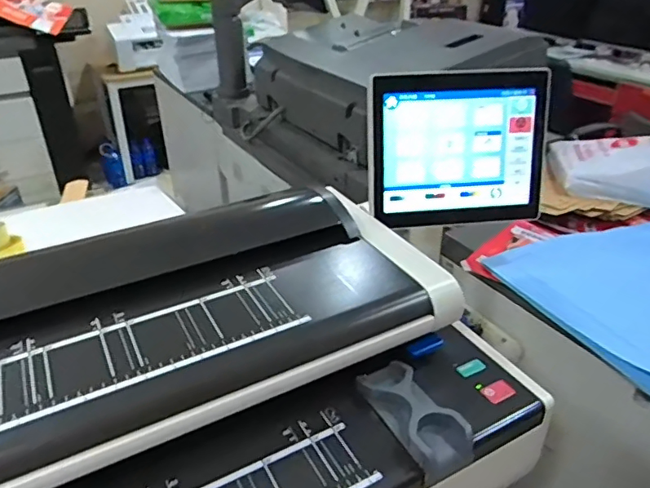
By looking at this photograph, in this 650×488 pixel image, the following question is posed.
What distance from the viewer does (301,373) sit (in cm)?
51.8

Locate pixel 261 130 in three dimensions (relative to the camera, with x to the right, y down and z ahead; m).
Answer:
(-0.193, -0.343, 1.619)

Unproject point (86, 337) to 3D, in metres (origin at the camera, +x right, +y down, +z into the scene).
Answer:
(-0.233, 0.091, 0.523)

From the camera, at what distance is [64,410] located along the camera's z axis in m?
0.445

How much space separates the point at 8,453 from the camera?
423 mm

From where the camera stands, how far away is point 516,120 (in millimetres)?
823

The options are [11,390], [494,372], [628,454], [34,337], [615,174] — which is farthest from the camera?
[615,174]

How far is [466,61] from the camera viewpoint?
135.0 cm

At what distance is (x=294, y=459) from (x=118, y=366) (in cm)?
18.6

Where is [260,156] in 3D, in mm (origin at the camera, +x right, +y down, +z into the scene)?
(-193, -263, 1597)

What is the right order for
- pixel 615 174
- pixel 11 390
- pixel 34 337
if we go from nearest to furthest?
1. pixel 11 390
2. pixel 34 337
3. pixel 615 174

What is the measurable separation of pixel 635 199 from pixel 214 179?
6.020 feet

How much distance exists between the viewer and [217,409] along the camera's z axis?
491mm

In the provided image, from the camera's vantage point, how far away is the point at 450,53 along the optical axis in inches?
52.39

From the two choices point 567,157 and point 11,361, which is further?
point 567,157

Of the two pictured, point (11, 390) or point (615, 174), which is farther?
point (615, 174)

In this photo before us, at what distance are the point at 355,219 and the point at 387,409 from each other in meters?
0.247

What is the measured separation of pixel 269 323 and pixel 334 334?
2.61 inches

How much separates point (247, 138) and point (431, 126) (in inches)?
37.30

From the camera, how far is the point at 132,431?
0.459m

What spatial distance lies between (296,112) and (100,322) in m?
1.031

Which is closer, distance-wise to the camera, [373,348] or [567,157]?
[373,348]

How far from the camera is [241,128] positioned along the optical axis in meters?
1.678
